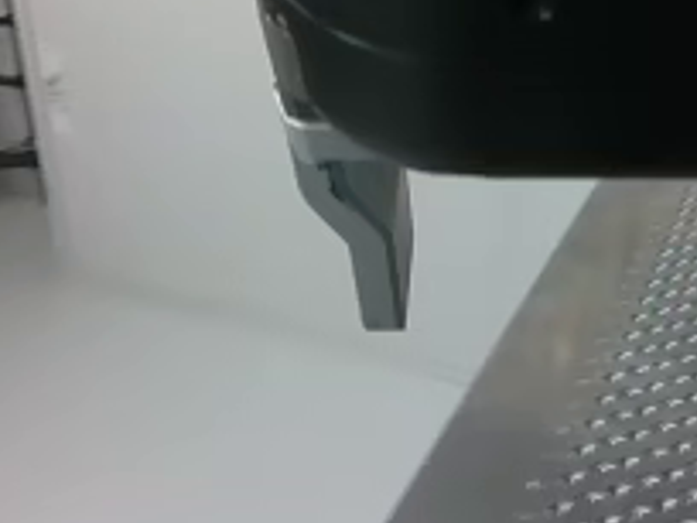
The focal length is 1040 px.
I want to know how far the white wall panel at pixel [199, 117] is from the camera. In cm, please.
about 160.8cm

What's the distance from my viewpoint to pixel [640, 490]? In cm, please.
about 43.2cm

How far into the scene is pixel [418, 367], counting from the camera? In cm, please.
about 167.7cm

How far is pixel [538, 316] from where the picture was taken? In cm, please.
about 55.2cm

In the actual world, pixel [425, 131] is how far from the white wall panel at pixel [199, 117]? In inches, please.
about 60.9in

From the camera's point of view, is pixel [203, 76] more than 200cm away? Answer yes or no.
no

